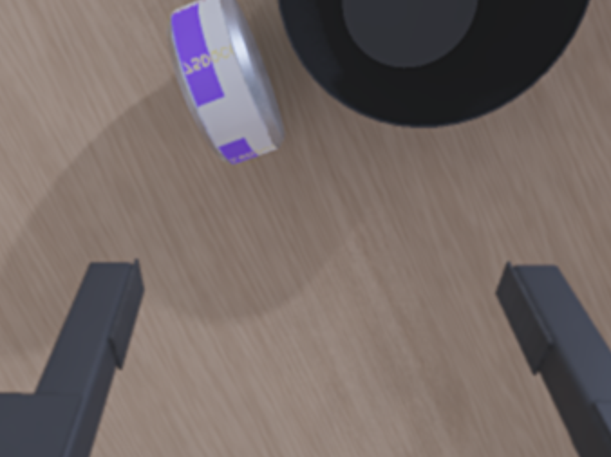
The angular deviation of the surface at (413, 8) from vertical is 90 degrees.
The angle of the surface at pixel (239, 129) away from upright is 51 degrees.
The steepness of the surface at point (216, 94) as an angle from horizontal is 11 degrees.
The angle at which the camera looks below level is 77 degrees.
